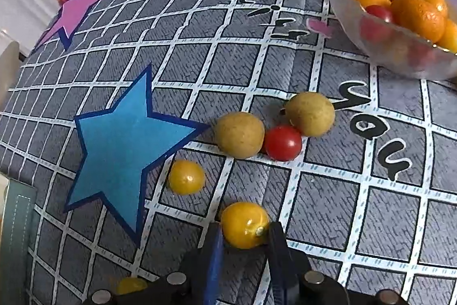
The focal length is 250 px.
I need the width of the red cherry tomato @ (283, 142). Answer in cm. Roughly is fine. A grasp on the red cherry tomato @ (283, 142) requires a jaw opening of about 2 cm.
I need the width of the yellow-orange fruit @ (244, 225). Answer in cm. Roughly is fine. A grasp on the yellow-orange fruit @ (244, 225) requires a jaw opening of about 2 cm.
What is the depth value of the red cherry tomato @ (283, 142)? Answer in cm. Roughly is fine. The red cherry tomato @ (283, 142) lies at roughly 13 cm from the camera.
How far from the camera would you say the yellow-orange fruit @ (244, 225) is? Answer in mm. The yellow-orange fruit @ (244, 225) appears at a camera distance of 115 mm.
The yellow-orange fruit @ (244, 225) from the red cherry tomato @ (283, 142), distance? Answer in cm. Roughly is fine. The actual distance between the yellow-orange fruit @ (244, 225) and the red cherry tomato @ (283, 142) is close to 5 cm.
